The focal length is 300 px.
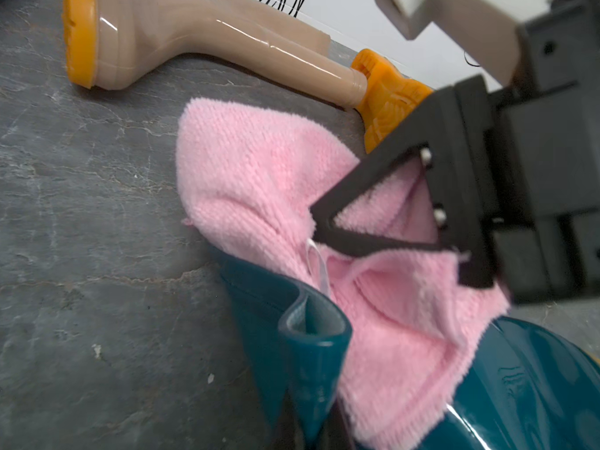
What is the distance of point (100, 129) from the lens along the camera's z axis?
0.670ft

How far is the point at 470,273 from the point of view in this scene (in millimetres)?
98

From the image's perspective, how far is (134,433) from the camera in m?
0.12

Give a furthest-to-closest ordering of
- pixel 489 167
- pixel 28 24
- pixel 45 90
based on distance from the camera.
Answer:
pixel 28 24, pixel 45 90, pixel 489 167

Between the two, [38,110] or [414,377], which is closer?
[414,377]

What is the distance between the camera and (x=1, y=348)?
0.12 metres

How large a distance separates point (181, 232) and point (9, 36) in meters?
0.19

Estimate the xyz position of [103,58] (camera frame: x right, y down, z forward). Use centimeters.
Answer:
(-11.5, -9.2, 17.7)

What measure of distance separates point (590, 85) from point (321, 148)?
9.6cm

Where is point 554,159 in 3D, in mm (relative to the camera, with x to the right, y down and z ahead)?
(62, -15, 70)

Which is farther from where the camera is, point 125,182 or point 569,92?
point 125,182

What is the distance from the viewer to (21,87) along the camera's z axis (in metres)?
0.20

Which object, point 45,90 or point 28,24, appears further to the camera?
point 28,24

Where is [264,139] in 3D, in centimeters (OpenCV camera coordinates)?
(-1.6, -3.6, 13.2)

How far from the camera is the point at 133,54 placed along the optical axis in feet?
0.61

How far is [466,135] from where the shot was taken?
9.8 centimetres

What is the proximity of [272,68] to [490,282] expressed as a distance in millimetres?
296

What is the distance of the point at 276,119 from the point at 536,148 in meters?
0.10

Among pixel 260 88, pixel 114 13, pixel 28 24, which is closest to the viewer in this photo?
pixel 114 13

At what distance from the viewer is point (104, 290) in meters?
0.15

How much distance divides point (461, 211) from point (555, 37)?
0.160 ft

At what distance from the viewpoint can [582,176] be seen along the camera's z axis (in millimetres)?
67

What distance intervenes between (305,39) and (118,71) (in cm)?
27.5
